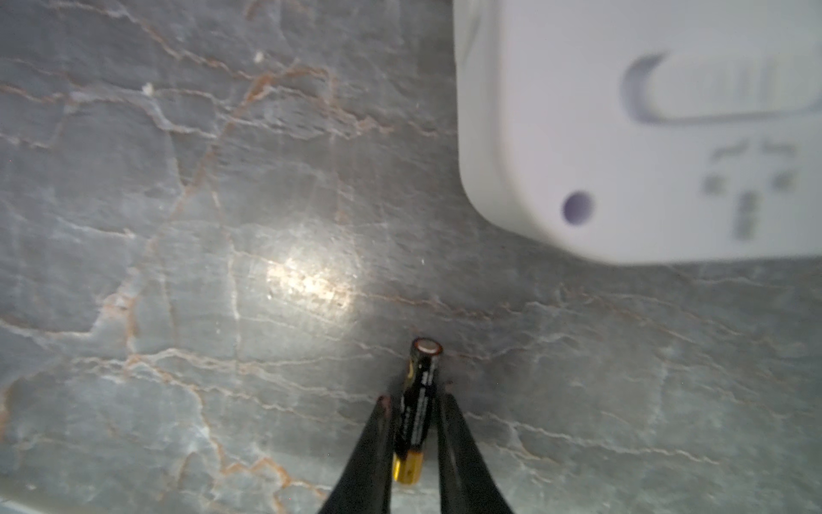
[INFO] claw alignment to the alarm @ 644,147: right by 1 inch; up by 3 inches
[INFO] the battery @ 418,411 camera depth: 4 inches
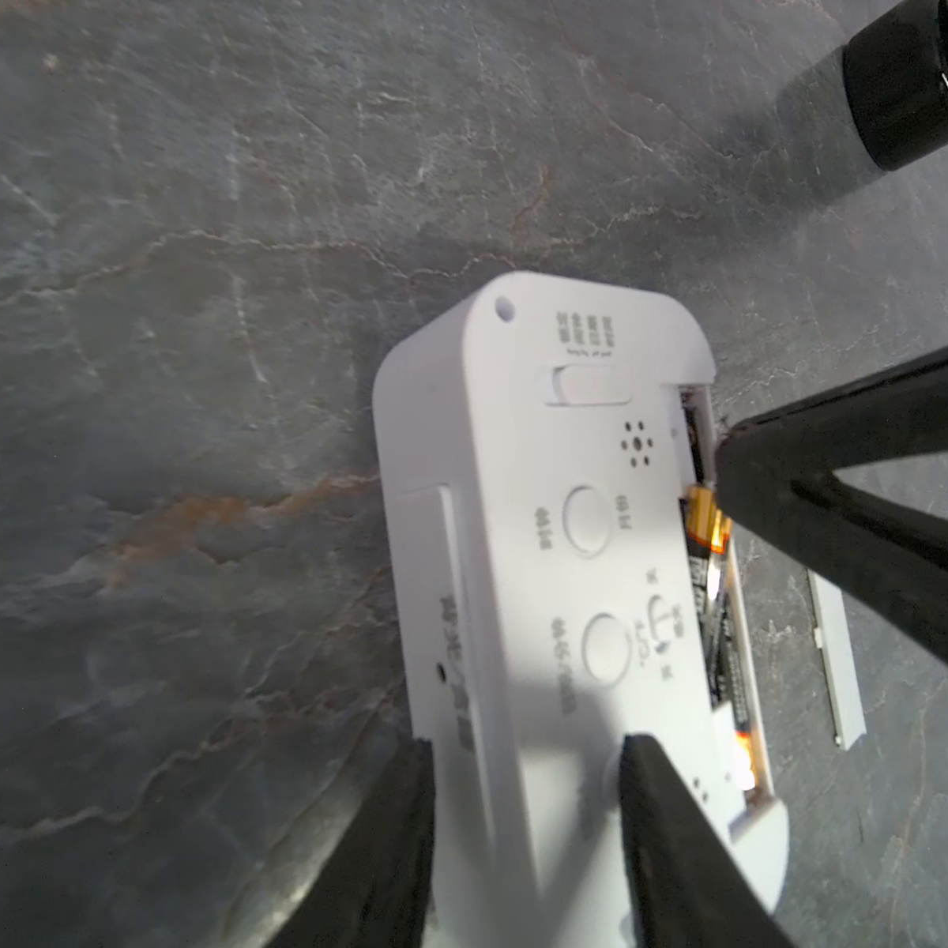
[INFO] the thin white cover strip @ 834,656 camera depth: 10 inches
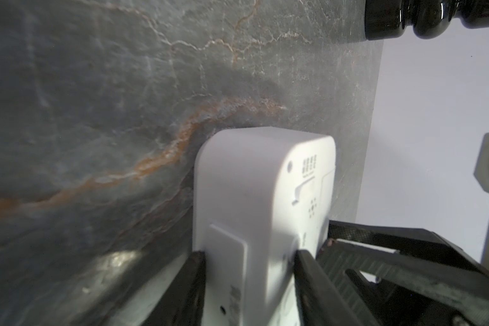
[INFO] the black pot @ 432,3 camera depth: 12 inches
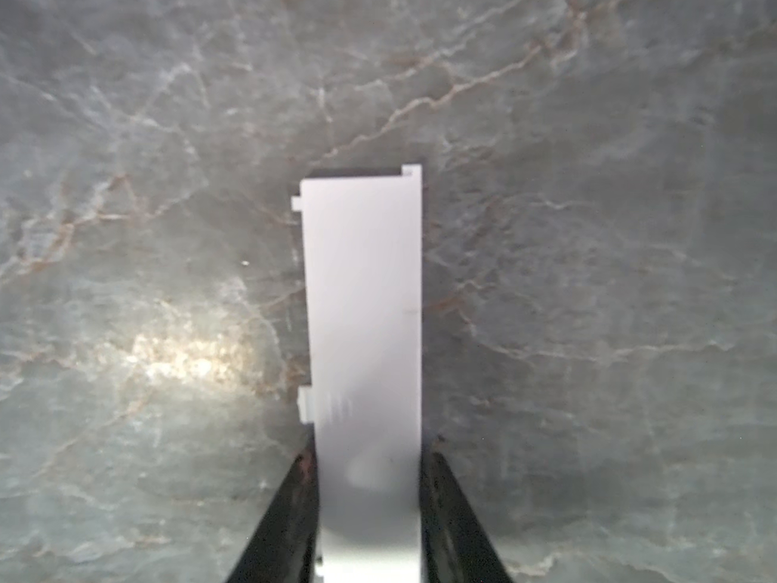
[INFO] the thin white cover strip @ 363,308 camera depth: 3 inches
